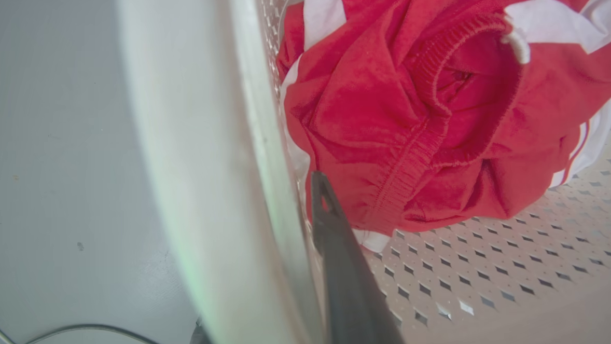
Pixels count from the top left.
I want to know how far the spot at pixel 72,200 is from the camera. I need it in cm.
About 40.1 cm.
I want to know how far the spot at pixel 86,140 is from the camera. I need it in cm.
About 39.4 cm.
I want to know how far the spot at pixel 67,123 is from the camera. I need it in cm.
About 38.6 cm.
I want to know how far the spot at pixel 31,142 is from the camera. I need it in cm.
About 38.1 cm.
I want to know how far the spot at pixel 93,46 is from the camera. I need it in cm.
About 37.5 cm.
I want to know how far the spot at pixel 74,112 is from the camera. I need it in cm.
About 38.6 cm.
